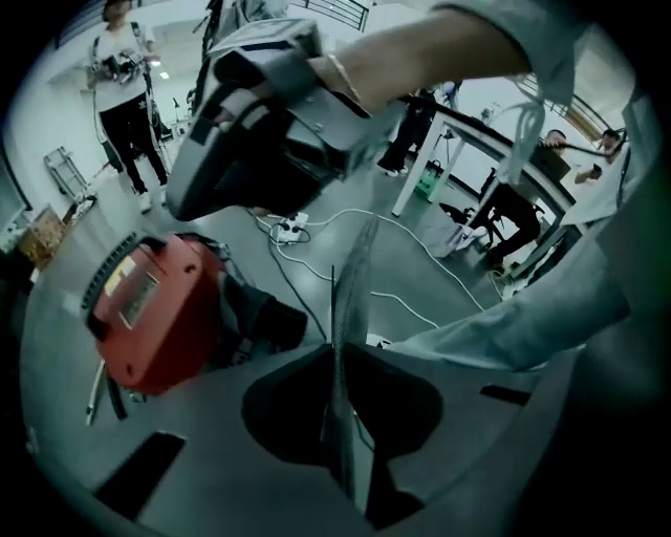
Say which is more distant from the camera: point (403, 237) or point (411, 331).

point (403, 237)

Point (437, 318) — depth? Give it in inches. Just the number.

27.3

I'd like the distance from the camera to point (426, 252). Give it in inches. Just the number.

37.7

